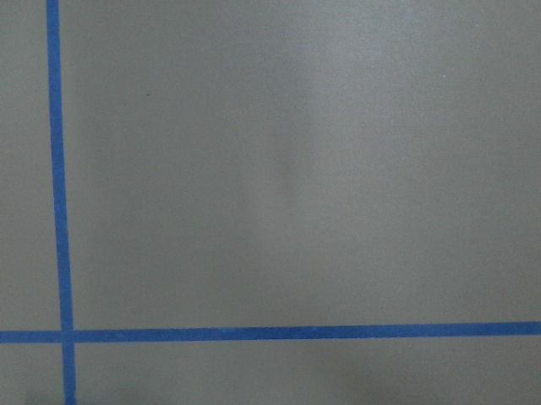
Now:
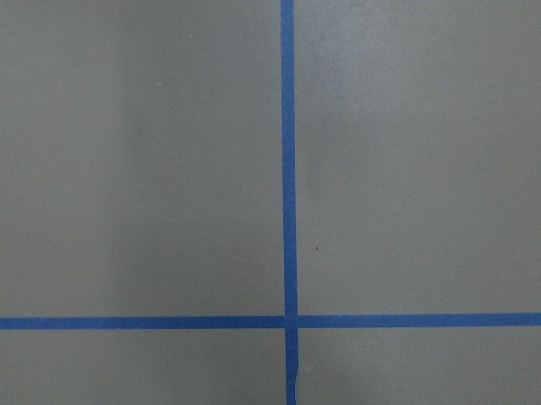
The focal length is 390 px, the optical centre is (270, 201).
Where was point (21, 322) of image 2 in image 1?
[286, 332]
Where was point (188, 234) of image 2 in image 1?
[470, 236]
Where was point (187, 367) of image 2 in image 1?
[469, 376]
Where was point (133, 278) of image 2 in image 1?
[410, 283]
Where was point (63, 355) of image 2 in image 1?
[333, 366]
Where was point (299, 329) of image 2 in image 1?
out of view
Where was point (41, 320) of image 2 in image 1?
[309, 329]
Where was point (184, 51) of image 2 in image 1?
[465, 42]
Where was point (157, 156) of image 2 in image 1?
[436, 154]
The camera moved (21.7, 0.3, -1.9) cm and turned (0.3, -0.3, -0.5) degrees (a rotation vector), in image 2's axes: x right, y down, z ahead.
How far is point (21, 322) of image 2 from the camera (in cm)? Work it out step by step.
Same point in image 1: (286, 332)
Lens distortion: small
Without the rotation = (286, 332) rotated by (-0.3, 0.3, 0.5) degrees = (287, 334)
Parallax in x = 287 - 21 = 266 px
Pixels from centre = 287 - 270 = 17 px
Depth = (focal length × move right - pixels from centre × move ahead) / parallax = (390 × 21.7 - 17 × (-1.9)) / 266 = (8463 - (-32.3)) / 266 = 8495.3 / 266 = 31.9 cm
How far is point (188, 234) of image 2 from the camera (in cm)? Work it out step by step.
Same point in image 1: (470, 236)
Lens distortion: small
Without the rotation = (470, 236) rotated by (-0.3, 0.3, 0.5) degrees = (472, 240)
Parallax in x = 472 - 188 = 284 px
Pixels from centre = 472 - 270 = 202 px
Depth = (focal length × move right - pixels from centre × move ahead) / parallax = (390 × 21.7 - 202 × (-1.9)) / 284 = (8463 - (-383.8)) / 284 = 8846.8 / 284 = 31.2 cm
